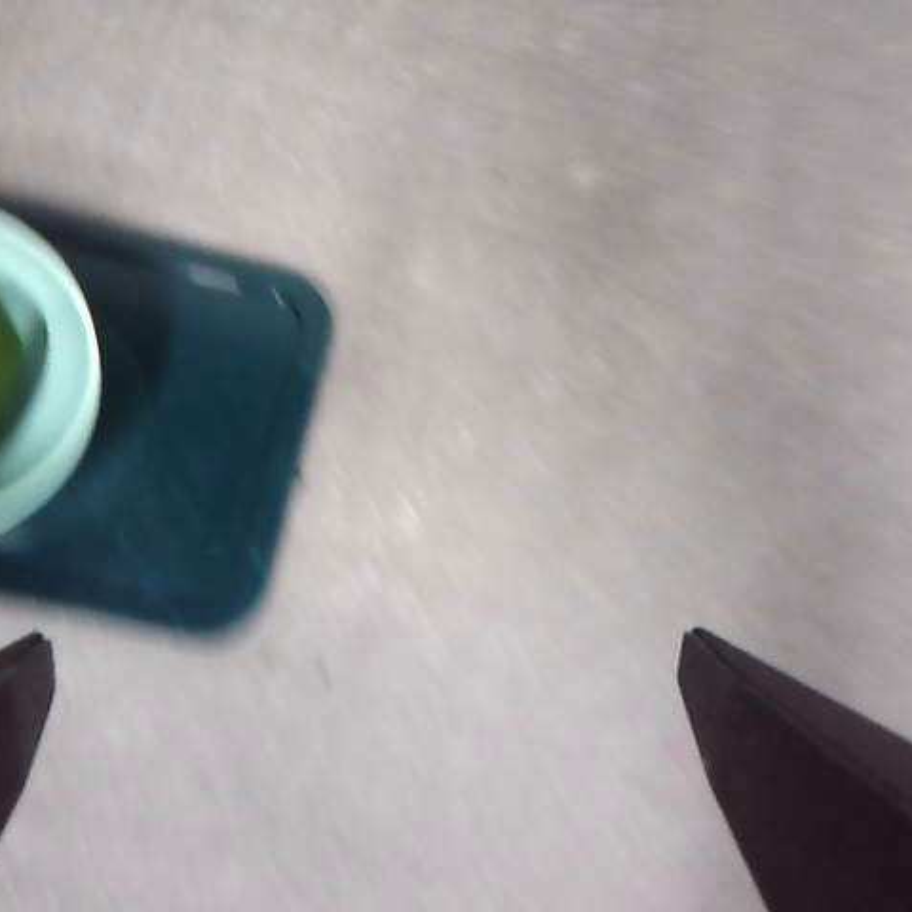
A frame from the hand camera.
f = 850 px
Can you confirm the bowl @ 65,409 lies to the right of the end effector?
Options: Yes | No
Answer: No
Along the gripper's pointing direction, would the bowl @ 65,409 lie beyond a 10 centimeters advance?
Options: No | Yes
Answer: Yes
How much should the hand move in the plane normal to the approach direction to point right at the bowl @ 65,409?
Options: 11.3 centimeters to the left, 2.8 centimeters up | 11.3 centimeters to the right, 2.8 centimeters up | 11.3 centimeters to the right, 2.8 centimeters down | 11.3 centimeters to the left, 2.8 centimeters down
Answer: 11.3 centimeters to the left, 2.8 centimeters down
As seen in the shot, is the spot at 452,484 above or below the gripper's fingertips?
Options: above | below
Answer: above
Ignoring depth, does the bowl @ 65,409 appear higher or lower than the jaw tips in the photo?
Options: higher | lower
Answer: higher
